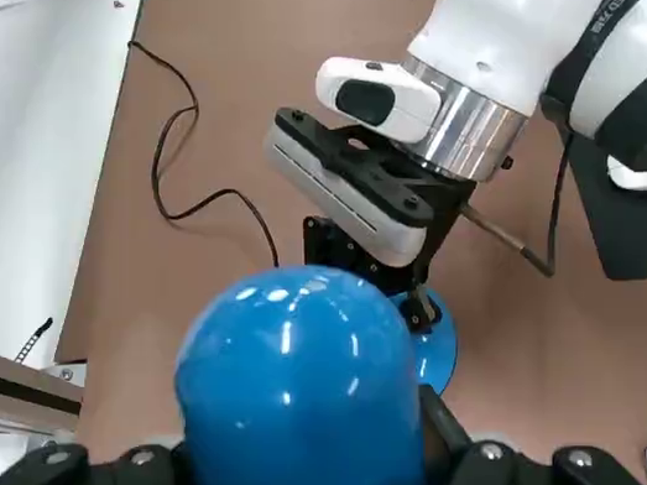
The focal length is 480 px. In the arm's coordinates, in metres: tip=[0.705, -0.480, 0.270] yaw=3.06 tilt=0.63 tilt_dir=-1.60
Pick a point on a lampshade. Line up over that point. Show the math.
Lampshade: at (299, 375)
Going straight down, the gripper lands at: (343, 401)
Error right in the picture ≈ -0.001 m
Error up in the picture ≈ -0.008 m (measured parallel to the ground, though from here the point appears above the landing spot)
Picture right, in the arm's axes = (cos(yaw), sin(yaw)) = (cos(3.06), sin(3.06)) = (-0.997, 0.082)
Picture up, in the arm's axes = (-sin(yaw), cos(yaw)) = (-0.082, -0.997)
Move = error right × picture right + error up × picture up = -0.001 × (-0.997, 0.082) + (-0.008) × (-0.082, -0.997) = (0.002, 0.008) m
Target = tip + move = (0.705, -0.480) + (0.002, 0.008) = (0.707, -0.472) m
Distance to move = √(0.002² + 0.008²) = 0.008 m
Lined up before the move (within 0.02 m)? 0.008 < 0.02, so yes
